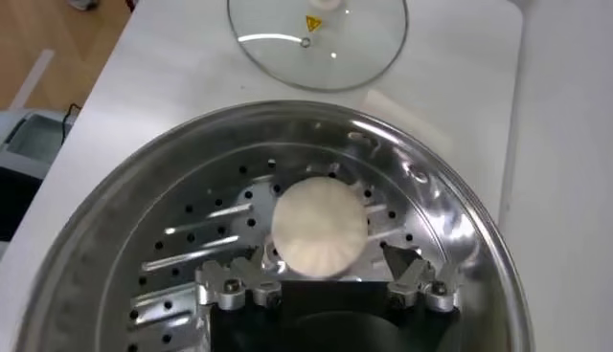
Operator: From the camera, how far is the point at [385, 333]?
Robot: Maybe 12.8cm.
Operator: Please report the distance between the lens and the point at [380, 303].
Robot: 14.9cm from the camera.
Operator: depth of the point at [546, 21]
Robot: Approximately 48.9cm.
Operator: What's the camera's distance to the point at [63, 280]?
Robot: Maybe 18.2cm.
Operator: Between the point at [232, 251] and the point at [428, 301], which is nearer the lens?
Robot: The point at [428, 301] is closer.
Operator: How far apart are the point at [232, 251] and the point at [546, 21] in real space, point to point?
Robot: The distance is about 58.0cm.
Operator: I need to know: is the point at [403, 97] over 100cm from the camera? Yes or no?
Robot: no
Operator: How long would a straight line from the point at [63, 280] to the point at [380, 303] be?
Robot: Roughly 18.1cm in a straight line.
